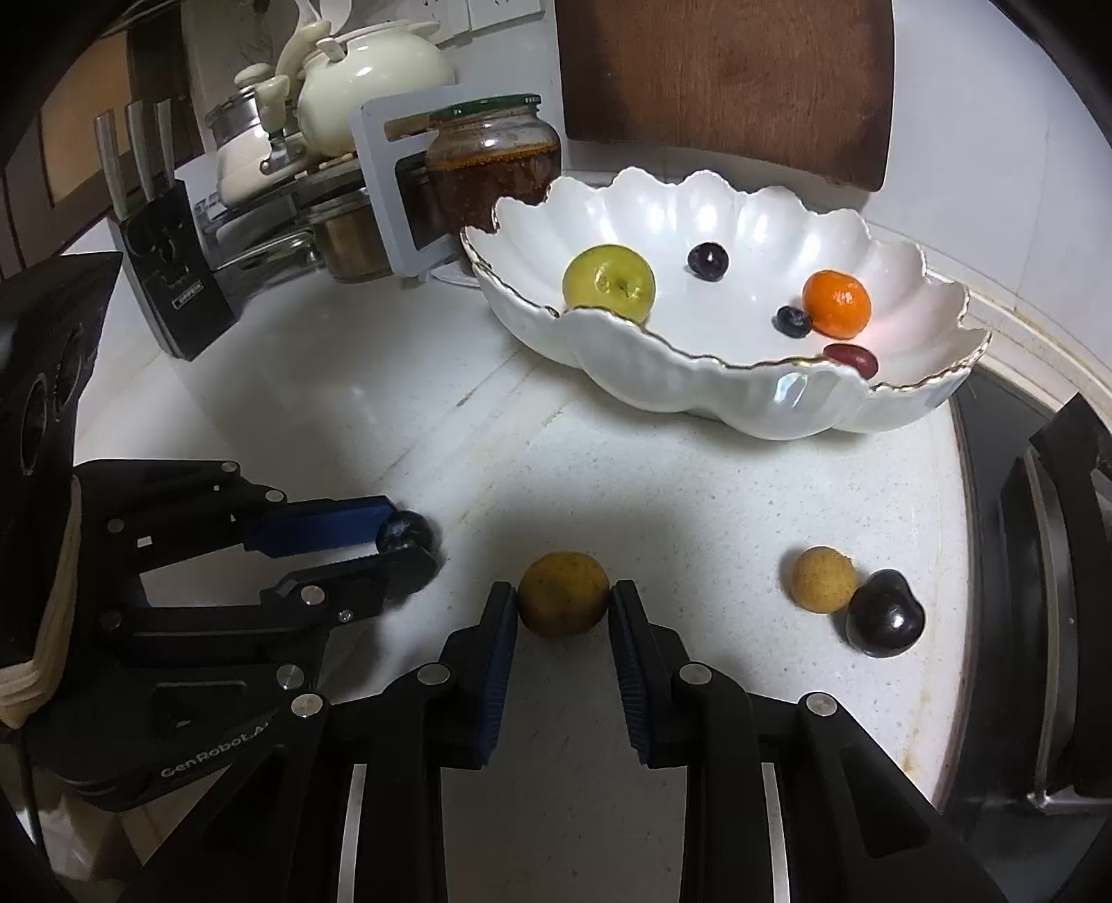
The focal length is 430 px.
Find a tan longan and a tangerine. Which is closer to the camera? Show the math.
Tan longan: at (563, 592), depth ≈ 11.4 cm
Tangerine: at (836, 304), depth ≈ 19.4 cm
Comparison: 11.4 < 19.4
Answer: tan longan
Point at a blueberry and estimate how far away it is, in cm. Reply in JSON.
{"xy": [794, 321], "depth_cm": 20.4}
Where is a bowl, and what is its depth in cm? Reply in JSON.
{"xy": [730, 396], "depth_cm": 12.5}
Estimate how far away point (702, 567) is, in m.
0.141
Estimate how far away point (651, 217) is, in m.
0.279
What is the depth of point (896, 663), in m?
0.104
